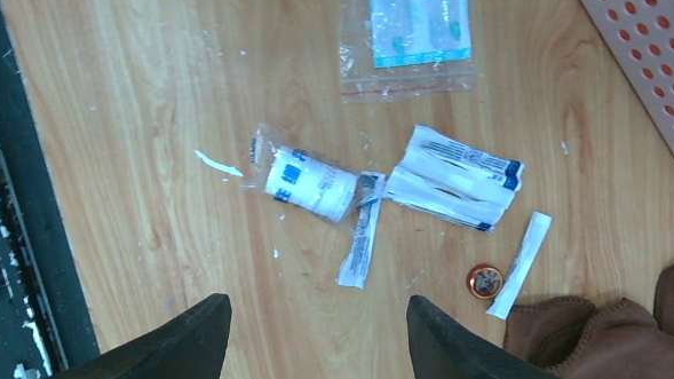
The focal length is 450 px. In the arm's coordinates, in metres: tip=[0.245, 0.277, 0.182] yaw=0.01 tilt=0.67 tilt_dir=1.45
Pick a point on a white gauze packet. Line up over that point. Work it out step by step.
White gauze packet: at (539, 226)
Going straight down, the gripper lands at: (301, 226)
Error right in the picture ≈ 0.172 m
Error up in the picture ≈ -0.001 m
Picture right, in the arm's axes = (cos(yaw), sin(yaw)) = (cos(0.01), sin(0.01)) = (1.000, 0.010)
Picture up, in the arm's axes = (-sin(yaw), cos(yaw)) = (-0.010, 1.000)
Move = error right × picture right + error up × picture up = 0.172 × (1.000, 0.010) + (-0.001) × (-0.010, 1.000) = (0.172, 0.001) m
Goal = tip + move = (0.245, 0.277) + (0.172, 0.001) = (0.417, 0.278) m
Length of the move = √(0.172² + 0.001²) = 0.172 m
Lined up to begin with (within 0.02 m)? 0.172 ≥ 0.02, so no
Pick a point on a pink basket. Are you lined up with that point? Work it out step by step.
Pink basket: at (649, 17)
Going straight down, the gripper lands at: (301, 226)
Error right in the picture ≈ 0.197 m
Error up in the picture ≈ 0.127 m
Picture right, in the arm's axes = (cos(yaw), sin(yaw)) = (cos(0.01), sin(0.01)) = (1.000, 0.010)
Picture up, in the arm's axes = (-sin(yaw), cos(yaw)) = (-0.010, 1.000)
Move = error right × picture right + error up × picture up = 0.197 × (1.000, 0.010) + 0.127 × (-0.010, 1.000) = (0.196, 0.129) m
Goal = tip + move = (0.245, 0.277) + (0.196, 0.129) = (0.441, 0.406) m
Length of the move = √(0.196² + 0.129²) = 0.235 m
Lined up (within 0.02 m)? 0.235 ≥ 0.02, so no
